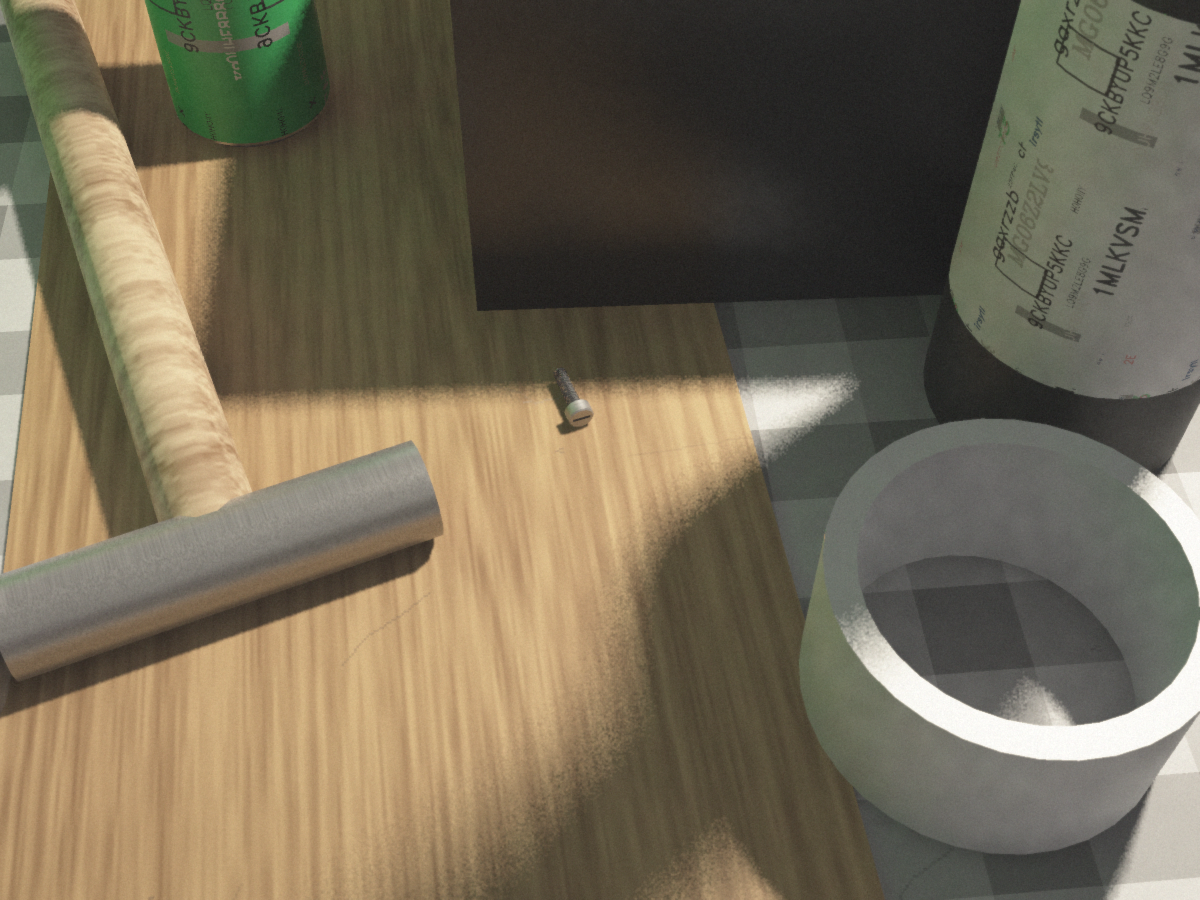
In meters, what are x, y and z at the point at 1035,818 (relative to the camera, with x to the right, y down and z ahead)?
(0.096, 0.081, 0.320)

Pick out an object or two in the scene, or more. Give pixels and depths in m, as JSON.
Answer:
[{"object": "hammer", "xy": [170, 415], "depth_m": 0.383}]

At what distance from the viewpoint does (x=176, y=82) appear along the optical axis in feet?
1.55

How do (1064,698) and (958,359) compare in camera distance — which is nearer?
(1064,698)

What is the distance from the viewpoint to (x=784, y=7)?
1.192ft

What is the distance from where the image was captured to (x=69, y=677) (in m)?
0.36

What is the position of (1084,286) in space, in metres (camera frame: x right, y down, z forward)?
(0.116, -0.039, 0.346)

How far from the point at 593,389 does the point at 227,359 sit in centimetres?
10.9

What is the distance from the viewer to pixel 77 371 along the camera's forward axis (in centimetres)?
42.6

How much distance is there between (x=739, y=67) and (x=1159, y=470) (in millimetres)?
163

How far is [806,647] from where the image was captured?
35.3 cm

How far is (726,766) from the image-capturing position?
349 millimetres

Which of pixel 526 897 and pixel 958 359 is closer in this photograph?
pixel 526 897

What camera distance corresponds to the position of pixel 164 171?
48.2 centimetres

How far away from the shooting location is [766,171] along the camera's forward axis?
0.41 m

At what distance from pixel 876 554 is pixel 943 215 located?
11.2 centimetres

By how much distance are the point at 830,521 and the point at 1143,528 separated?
0.08 meters

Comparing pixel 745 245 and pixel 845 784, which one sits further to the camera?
pixel 745 245
